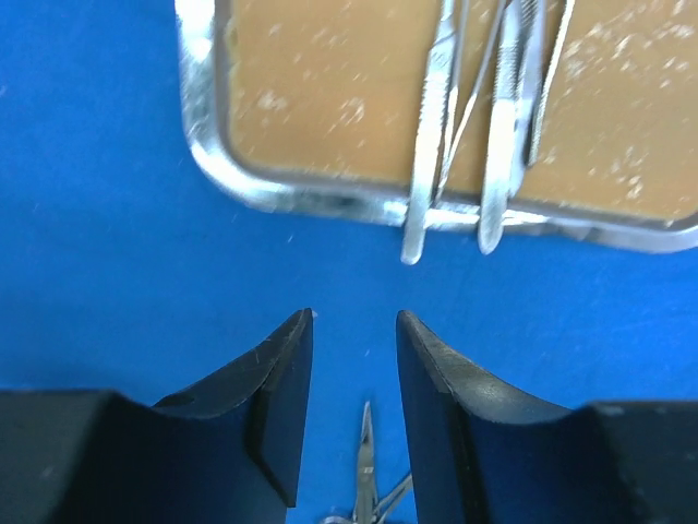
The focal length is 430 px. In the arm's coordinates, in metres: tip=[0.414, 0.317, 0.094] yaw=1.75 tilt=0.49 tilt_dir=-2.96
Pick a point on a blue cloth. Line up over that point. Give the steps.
Blue cloth: at (142, 278)
Spot straight below the gripper: (355, 249)
Error right in the image ≈ -0.112 m
Error up in the image ≈ -0.016 m
Image right, in the arm's axes = (cos(yaw), sin(yaw)) = (cos(1.75), sin(1.75)) = (-0.178, 0.984)
Image up, in the arm's axes = (-sin(yaw), cos(yaw)) = (-0.984, -0.178)
Move = error right · image right + error up · image up = -0.112 · (-0.178, 0.984) + (-0.016) · (-0.984, -0.178) = (0.036, -0.107) m
New position = tip + move = (0.414, 0.317) + (0.036, -0.107) = (0.450, 0.210) m
Length of the move = √(0.036² + (-0.107)²) = 0.113 m
Lined up before the move (within 0.02 m)? 0.113 ≥ 0.02, so no
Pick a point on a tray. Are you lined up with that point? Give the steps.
Tray: at (267, 190)
Spot straight below the gripper: (355, 249)
Error right in the image ≈ -0.040 m
Error up in the image ≈ 0.033 m
Image right, in the arm's axes = (cos(yaw), sin(yaw)) = (cos(1.75), sin(1.75)) = (-0.178, 0.984)
Image up, in the arm's axes = (-sin(yaw), cos(yaw)) = (-0.984, -0.178)
Move = error right · image right + error up · image up = -0.040 · (-0.178, 0.984) + 0.033 · (-0.984, -0.178) = (-0.025, -0.045) m
New position = tip + move = (0.414, 0.317) + (-0.025, -0.045) = (0.389, 0.272) m
Length of the move = √((-0.025)² + (-0.045)²) = 0.051 m
Lined up (within 0.02 m)? 0.051 ≥ 0.02, so no
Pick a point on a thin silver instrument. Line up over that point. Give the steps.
Thin silver instrument: at (503, 122)
Spot straight below the gripper: (355, 249)
Error right in the image ≈ 0.064 m
Error up in the image ≈ 0.063 m
Image right, in the arm's axes = (cos(yaw), sin(yaw)) = (cos(1.75), sin(1.75)) = (-0.178, 0.984)
Image up, in the arm's axes = (-sin(yaw), cos(yaw)) = (-0.984, -0.178)
Move = error right · image right + error up · image up = 0.064 · (-0.178, 0.984) + 0.063 · (-0.984, -0.178) = (-0.073, 0.052) m
New position = tip + move = (0.414, 0.317) + (-0.073, 0.052) = (0.341, 0.369) m
Length of the move = √((-0.073)² + 0.052²) = 0.090 m
Lined up before the move (within 0.02 m)? 0.090 ≥ 0.02, so no
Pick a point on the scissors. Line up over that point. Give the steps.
Scissors: at (382, 507)
Spot straight below the gripper: (355, 249)
Error right in the image ≈ 0.019 m
Error up in the image ≈ -0.192 m
Image right, in the arm's axes = (cos(yaw), sin(yaw)) = (cos(1.75), sin(1.75)) = (-0.178, 0.984)
Image up, in the arm's axes = (-sin(yaw), cos(yaw)) = (-0.984, -0.178)
Move = error right · image right + error up · image up = 0.019 · (-0.178, 0.984) + (-0.192) · (-0.984, -0.178) = (0.186, 0.053) m
New position = tip + move = (0.414, 0.317) + (0.186, 0.053) = (0.600, 0.370) m
Length of the move = √(0.186² + 0.053²) = 0.193 m
Lined up before the move (within 0.02 m)? 0.193 ≥ 0.02, so no
